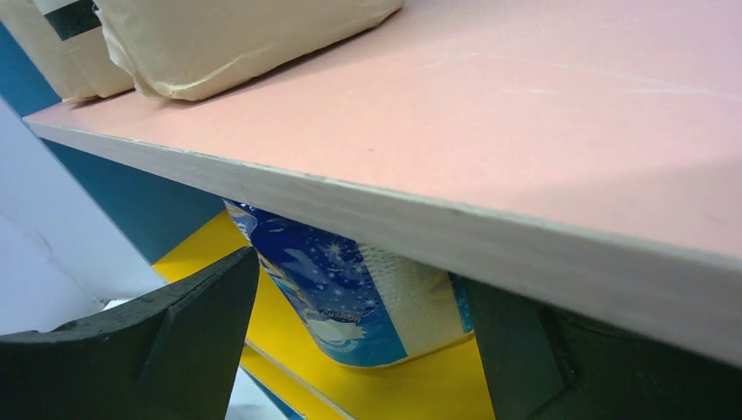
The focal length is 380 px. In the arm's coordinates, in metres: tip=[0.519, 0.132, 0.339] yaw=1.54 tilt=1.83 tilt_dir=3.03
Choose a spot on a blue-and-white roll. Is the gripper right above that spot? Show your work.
Blue-and-white roll: at (359, 297)
Going straight down, the gripper lands at: (360, 255)
Offset right in the image ≈ 0.001 m
Offset up in the image ≈ -0.025 m
Image right, in the arm's axes = (cos(yaw), sin(yaw)) = (cos(1.54), sin(1.54)) = (0.031, 1.000)
Image up, in the arm's axes = (-sin(yaw), cos(yaw)) = (-1.000, 0.031)
Move = offset right * image right + offset up * image up = 0.001 * (0.031, 1.000) + (-0.025) * (-1.000, 0.031) = (0.025, 0.000) m
Target = tip + move = (0.519, 0.132) + (0.025, 0.000) = (0.544, 0.132) m
Length of the move = sqrt(0.025^2 + 0.000^2) = 0.025 m
Lined up (within 0.02 m)? 0.025 >= 0.02, so no
